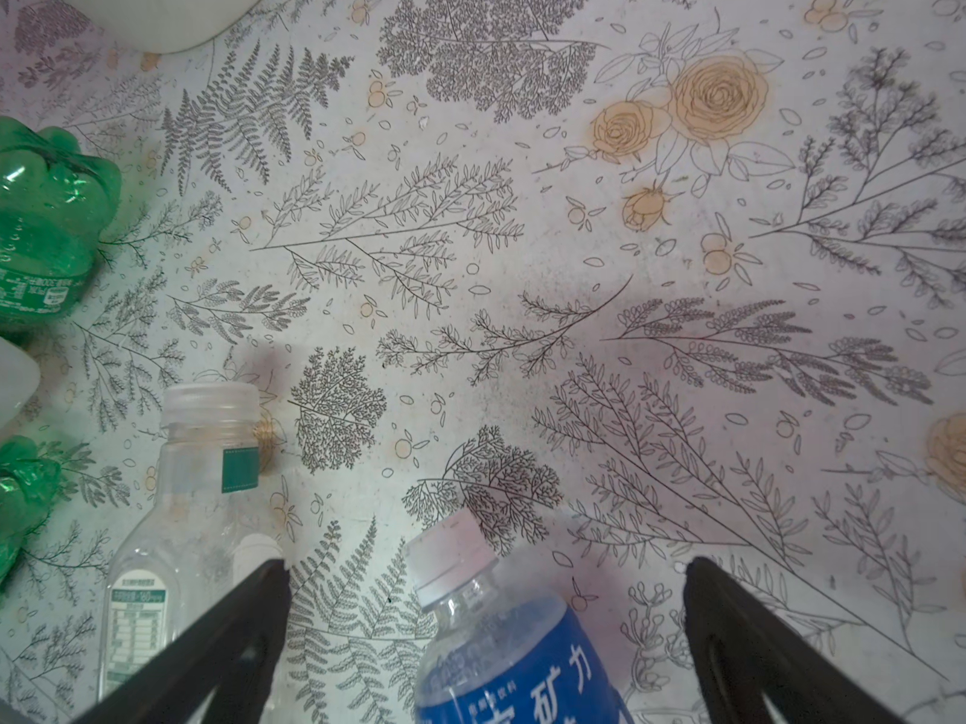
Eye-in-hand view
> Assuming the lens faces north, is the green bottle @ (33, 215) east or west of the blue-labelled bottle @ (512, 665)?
West
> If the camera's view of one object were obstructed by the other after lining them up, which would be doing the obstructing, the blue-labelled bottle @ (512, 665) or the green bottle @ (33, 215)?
The blue-labelled bottle
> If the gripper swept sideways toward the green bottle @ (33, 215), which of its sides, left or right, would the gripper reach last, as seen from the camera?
Left
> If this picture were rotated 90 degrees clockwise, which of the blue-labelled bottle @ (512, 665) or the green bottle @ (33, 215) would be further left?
The blue-labelled bottle
